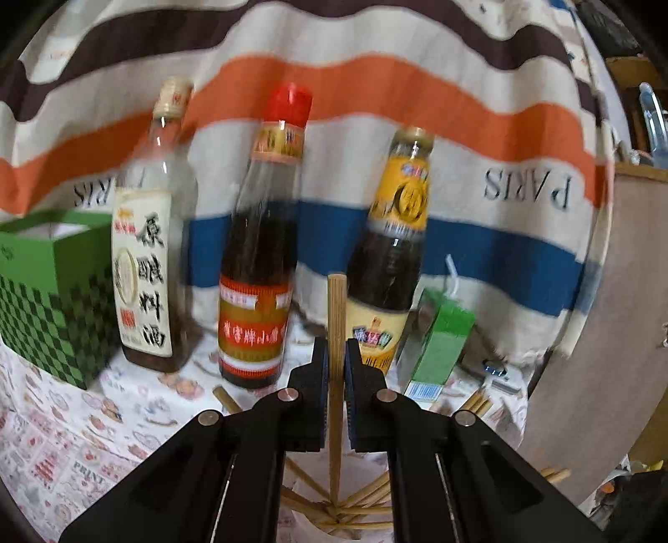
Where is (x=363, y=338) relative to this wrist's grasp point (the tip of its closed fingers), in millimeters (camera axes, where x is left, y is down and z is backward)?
(-25, 14, -73)

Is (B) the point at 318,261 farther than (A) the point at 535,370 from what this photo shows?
No

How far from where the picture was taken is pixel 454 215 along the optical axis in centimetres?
24.0

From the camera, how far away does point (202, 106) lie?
164mm

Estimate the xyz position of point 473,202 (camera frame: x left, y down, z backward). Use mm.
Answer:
(-153, -83, -241)

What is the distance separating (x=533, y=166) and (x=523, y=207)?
0.04 meters

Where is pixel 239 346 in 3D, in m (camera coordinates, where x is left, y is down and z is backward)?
(0.077, 0.055, -0.196)

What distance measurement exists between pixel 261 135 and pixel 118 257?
0.15 m

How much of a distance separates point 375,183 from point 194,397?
9.27 inches

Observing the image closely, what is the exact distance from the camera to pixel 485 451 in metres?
0.05

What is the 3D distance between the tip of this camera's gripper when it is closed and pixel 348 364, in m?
0.03

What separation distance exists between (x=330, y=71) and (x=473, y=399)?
1.086 feet

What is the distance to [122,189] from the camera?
0.454 ft

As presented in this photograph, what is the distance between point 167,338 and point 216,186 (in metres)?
0.14

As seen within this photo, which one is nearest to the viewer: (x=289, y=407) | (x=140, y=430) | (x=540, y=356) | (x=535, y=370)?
(x=289, y=407)

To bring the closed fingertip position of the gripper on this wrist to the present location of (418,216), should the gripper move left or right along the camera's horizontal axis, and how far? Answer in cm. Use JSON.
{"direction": "right", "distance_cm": 6.5}

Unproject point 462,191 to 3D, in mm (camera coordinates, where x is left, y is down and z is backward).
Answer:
(-135, -91, -231)

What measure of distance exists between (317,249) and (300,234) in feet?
0.09

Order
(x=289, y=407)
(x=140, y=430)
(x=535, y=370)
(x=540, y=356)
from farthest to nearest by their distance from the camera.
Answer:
1. (x=535, y=370)
2. (x=540, y=356)
3. (x=140, y=430)
4. (x=289, y=407)

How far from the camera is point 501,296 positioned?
0.22 meters

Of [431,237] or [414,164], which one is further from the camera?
[431,237]

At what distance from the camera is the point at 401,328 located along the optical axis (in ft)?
0.69

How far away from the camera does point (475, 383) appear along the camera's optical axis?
0.27 m

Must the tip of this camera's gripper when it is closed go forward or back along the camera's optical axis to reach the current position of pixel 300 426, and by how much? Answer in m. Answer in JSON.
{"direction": "back", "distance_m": 0.060}

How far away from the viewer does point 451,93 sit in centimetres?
18.0

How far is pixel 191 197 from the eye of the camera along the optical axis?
0.601ft

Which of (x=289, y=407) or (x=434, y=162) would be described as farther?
(x=434, y=162)
